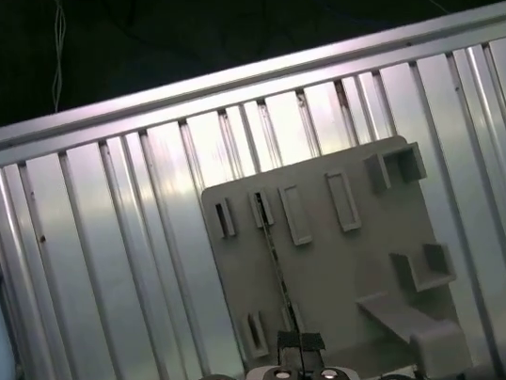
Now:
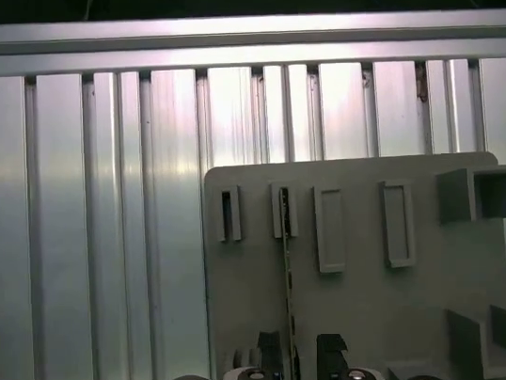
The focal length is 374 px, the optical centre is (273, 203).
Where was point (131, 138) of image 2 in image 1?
[142, 180]
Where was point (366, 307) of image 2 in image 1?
[333, 263]
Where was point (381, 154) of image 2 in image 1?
[323, 153]
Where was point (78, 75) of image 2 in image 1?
[95, 143]
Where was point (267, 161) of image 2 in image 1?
[243, 175]
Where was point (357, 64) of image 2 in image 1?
[292, 92]
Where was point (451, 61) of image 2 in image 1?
[360, 75]
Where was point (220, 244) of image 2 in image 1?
[221, 239]
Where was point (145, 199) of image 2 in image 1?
[162, 221]
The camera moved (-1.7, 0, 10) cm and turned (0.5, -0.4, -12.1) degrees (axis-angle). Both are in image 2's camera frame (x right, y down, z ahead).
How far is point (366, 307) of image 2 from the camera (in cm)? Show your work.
Same point in image 1: (333, 263)
Lens distortion: small
Without the rotation = (333, 263) rotated by (-0.5, 0.4, 12.1) degrees = (321, 278)
Disparity in x = 321 - 366 = -45 px
Pixels from centre = 321 - 273 = 48 px
Depth = (focal length * move right - pixels from centre * move ahead) / disparity = (374 * (-1.7) - 48 * 10) / (-45) = (-635.8 - 480) / (-45) = -1115.8 / (-45) = 24.8 cm
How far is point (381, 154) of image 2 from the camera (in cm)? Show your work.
Same point in image 1: (323, 153)
Lens distortion: small
Without the rotation = (323, 153) rotated by (-0.5, 0.4, 12.1) degrees = (335, 168)
Disparity in x = 335 - 381 = -46 px
Pixels from centre = 335 - 273 = 62 px
Depth = (focal length * move right - pixels from centre * move ahead) / disparity = (374 * (-1.7) - 62 * 10) / (-46) = (-635.8 - 620) / (-46) = -1255.8 / (-46) = 27.3 cm
